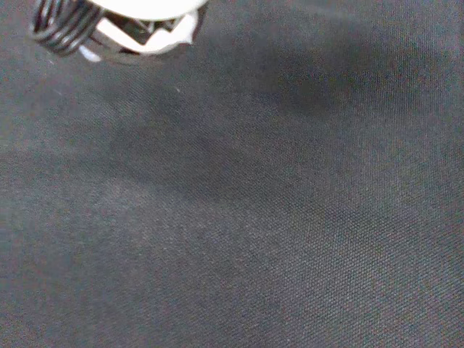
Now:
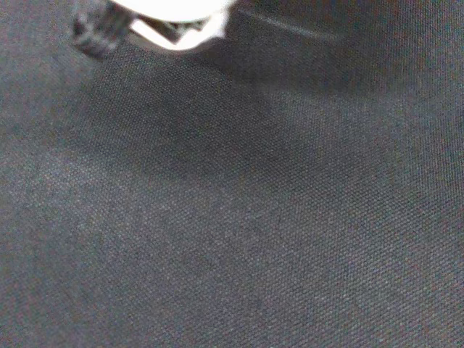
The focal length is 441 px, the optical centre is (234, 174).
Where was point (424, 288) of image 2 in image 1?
[413, 294]
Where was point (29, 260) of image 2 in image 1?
[95, 267]
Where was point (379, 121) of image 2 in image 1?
[377, 155]
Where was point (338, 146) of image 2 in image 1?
[342, 176]
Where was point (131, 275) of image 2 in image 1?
[175, 280]
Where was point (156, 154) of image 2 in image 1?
[194, 182]
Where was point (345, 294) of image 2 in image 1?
[348, 298]
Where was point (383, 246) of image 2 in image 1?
[379, 259]
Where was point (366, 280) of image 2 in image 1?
[365, 287]
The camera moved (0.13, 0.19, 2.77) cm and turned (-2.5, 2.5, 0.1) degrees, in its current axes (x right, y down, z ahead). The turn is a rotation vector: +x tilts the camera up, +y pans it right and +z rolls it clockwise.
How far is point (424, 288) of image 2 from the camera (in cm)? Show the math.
In image 1: (413, 294)
Lens distortion: small
With the camera's turn undone = (413, 294) rotated by (2.5, -2.5, -0.1) degrees = (389, 271)
Disparity in x = 389 - 424 = -35 px
Pixels from centre = 389 - 234 = 155 px
Depth = (focal length · move right - pixels from centre · move ahead) / disparity = (441 · 0.13 - 155 · 2.77) / (-35) = (57.33 - 429.35) / (-35) = -372.02 / (-35) = 10.6 cm
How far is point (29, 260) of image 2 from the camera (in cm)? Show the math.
In image 1: (95, 267)
Lens distortion: small
With the camera's turn undone = (95, 267) rotated by (2.5, -2.5, -0.1) degrees = (75, 249)
Disparity in x = 75 - 29 = 46 px
Pixels from centre = 75 - 234 = -159 px
Depth = (focal length · move right - pixels from centre · move ahead) / disparity = (441 · 0.13 - (-159) · 2.77) / 46 = (57.33 - (-440.43)) / 46 = 497.76 / 46 = 10.8 cm
